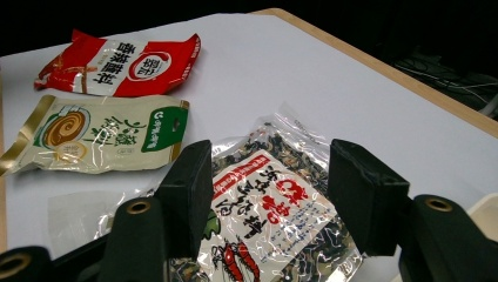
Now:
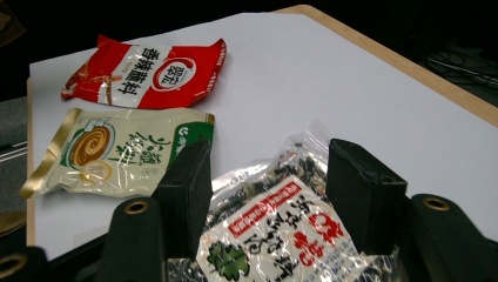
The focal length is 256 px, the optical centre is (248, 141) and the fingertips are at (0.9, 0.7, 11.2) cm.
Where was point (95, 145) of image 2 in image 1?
[70, 127]
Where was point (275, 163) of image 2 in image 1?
[246, 140]
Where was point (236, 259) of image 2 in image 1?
[208, 220]
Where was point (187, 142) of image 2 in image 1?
[162, 125]
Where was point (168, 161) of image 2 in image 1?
[143, 142]
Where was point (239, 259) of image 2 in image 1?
[210, 220]
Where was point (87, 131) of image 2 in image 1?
[61, 115]
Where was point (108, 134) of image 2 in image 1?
[83, 118]
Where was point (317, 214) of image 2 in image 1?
[284, 180]
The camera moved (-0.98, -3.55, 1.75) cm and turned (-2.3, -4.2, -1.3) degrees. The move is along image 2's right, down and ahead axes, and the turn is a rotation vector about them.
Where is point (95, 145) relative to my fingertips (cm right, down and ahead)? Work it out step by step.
Same point in image 1: (70, 127)
Lens distortion: small
With the camera's turn undone = (70, 127) rotated by (2.3, 4.2, 1.3) degrees = (96, 114)
Shift in y = 114 - 145 = -31 px
Pixels from centre = 114 - 141 = -27 px
Depth = (focal length * move down - pixels from centre * move ahead) / shift = (256 * (-3.55) - (-27) * 1.75) / (-31) = (-908.8 - (-47.25)) / (-31) = -861.55 / (-31) = 27.8 cm
Right of the camera = (x - centre x) * depth / focal length = (95 - 248) * 27.8 / 256 = -16.6 cm
Down from the camera = (y - centre y) * depth / focal length = (145 - 141) * 27.8 / 256 = 0.4 cm
Offset = (right, down, depth) - fingertips = (-16.6, 0.4, 27.8) - (0.9, 0.7, 11.2) = (-17.5, -0.3, 16.6) cm
If I closed now, would that point be between the fingertips? no
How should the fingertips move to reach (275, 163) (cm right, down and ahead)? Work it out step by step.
Same point in image 1: (246, 140)
Lens distortion: small
With the camera's turn undone = (246, 140) rotated by (2.3, 4.2, 1.3) degrees = (265, 130)
Shift in y = 130 - 163 = -33 px
Pixels from centre = 130 - 141 = -11 px
Depth = (focal length * move down - pixels from centre * move ahead) / shift = (256 * (-3.55) - (-11) * 1.75) / (-33) = (-908.8 - (-19.25)) / (-33) = -889.55 / (-33) = 27.0 cm
Right of the camera = (x - centre x) * depth / focal length = (275 - 248) * 27.0 / 256 = 2.8 cm
Down from the camera = (y - centre y) * depth / focal length = (163 - 141) * 27.0 / 256 = 2.3 cm
Offset = (right, down, depth) - fingertips = (2.8, 2.3, 27.0) - (0.9, 0.7, 11.2) = (1.9, 1.6, 15.8) cm
If I closed now, would that point be between the fingertips? no
